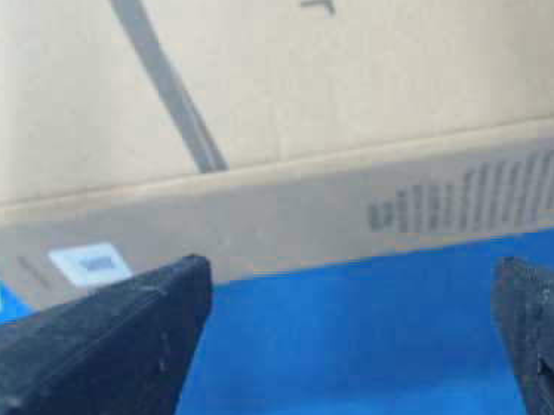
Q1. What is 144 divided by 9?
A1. 16

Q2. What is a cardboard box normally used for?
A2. It is used for packing, storing or shipping goods.

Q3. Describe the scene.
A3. A brown cardboard box with a dark stripe on top, dark printing and a white label on its side sits against a bright blue surface. Two dark gripper fingers reach in from the lower corners. The picture is rather blurry.

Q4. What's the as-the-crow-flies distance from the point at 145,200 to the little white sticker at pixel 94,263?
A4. 44 millimetres.

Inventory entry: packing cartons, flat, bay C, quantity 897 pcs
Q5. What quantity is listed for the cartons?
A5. 897 pcs

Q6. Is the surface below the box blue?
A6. Yes, it's blue.

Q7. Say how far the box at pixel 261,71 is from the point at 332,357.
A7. 102 millimetres.

